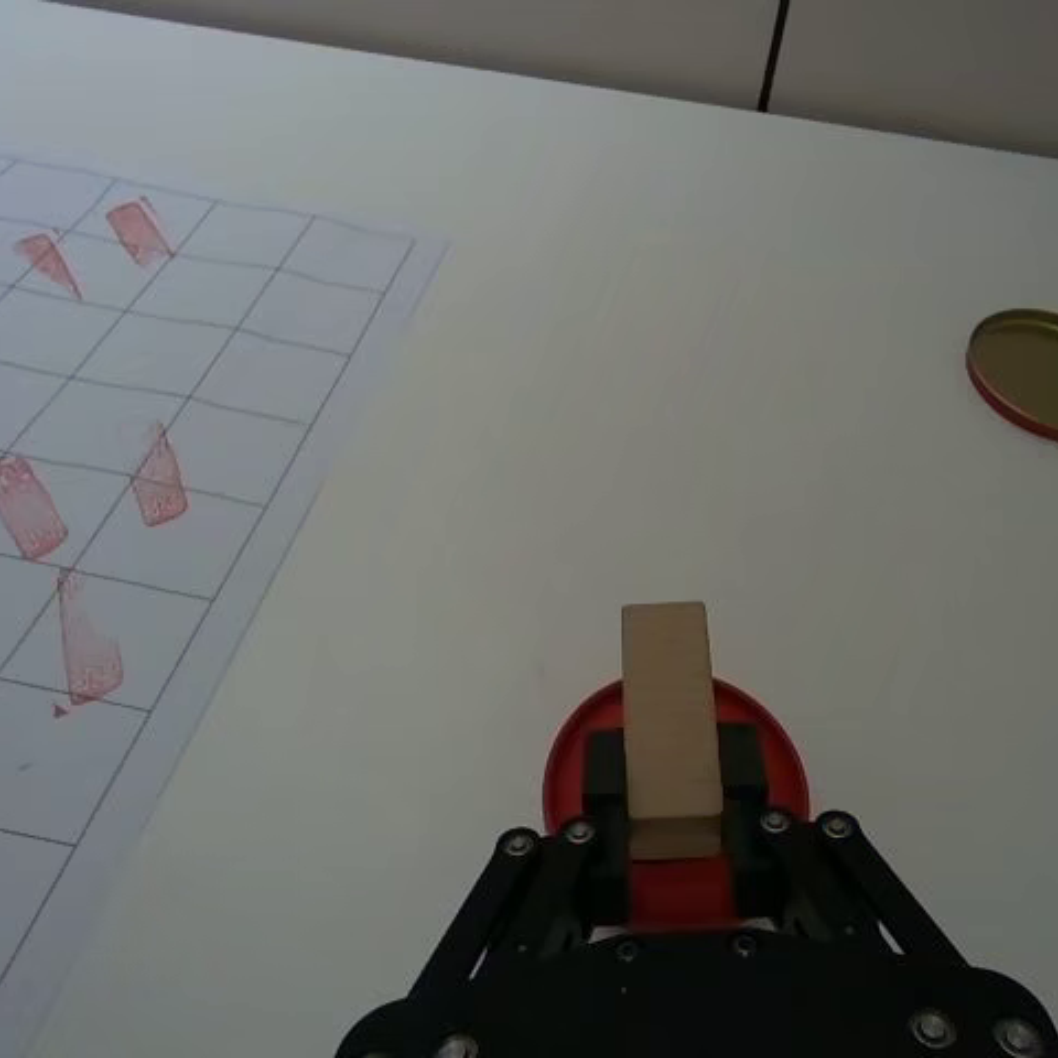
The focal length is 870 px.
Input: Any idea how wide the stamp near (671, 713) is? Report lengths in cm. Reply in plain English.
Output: Approximately 1.7 cm.
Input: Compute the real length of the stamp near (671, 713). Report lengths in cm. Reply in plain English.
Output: It's about 4.9 cm long.
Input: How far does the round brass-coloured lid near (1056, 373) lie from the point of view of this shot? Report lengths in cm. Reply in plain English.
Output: Estimated at 31.3 cm.
